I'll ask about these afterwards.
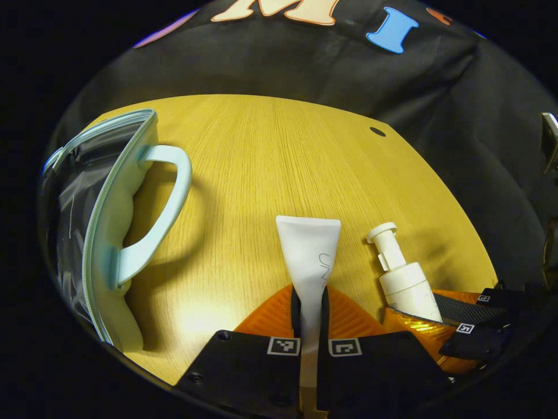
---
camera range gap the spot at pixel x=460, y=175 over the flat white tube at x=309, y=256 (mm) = 371
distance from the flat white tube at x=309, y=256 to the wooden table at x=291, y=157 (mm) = 201
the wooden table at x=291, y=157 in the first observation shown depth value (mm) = 282
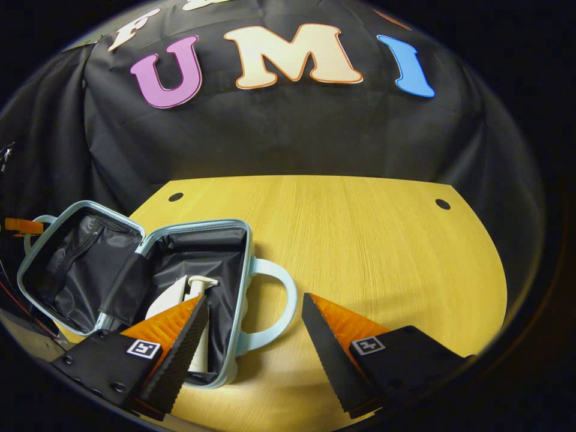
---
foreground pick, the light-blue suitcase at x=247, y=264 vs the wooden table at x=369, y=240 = light-blue suitcase
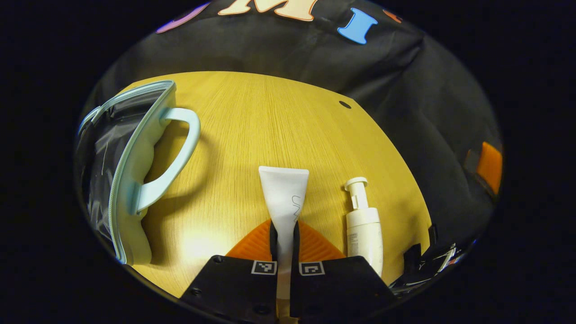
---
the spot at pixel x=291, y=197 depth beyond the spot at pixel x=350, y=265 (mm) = 80
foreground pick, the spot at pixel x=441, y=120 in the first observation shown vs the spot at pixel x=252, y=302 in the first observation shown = spot at pixel x=252, y=302 in the first observation shown
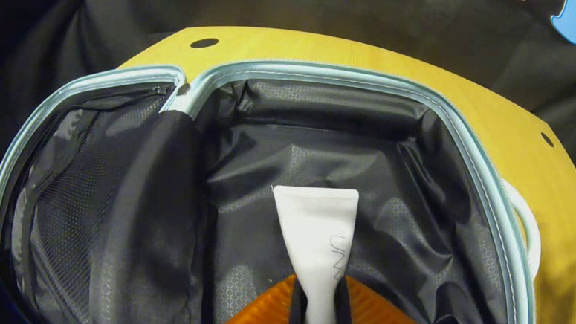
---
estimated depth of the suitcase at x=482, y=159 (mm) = 135
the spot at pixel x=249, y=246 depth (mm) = 162
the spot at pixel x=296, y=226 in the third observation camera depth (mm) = 122
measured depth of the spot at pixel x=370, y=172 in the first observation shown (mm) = 294
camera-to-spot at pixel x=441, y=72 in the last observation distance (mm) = 418
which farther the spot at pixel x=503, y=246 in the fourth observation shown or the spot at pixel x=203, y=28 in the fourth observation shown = spot at pixel x=203, y=28 in the fourth observation shown
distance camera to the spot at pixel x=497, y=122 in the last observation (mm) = 327
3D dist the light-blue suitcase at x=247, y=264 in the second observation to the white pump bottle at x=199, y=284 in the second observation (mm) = 100
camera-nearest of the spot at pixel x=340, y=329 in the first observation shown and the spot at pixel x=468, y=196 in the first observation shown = spot at pixel x=340, y=329 in the first observation shown
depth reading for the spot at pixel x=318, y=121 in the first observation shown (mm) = 397
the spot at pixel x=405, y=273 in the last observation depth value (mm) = 146
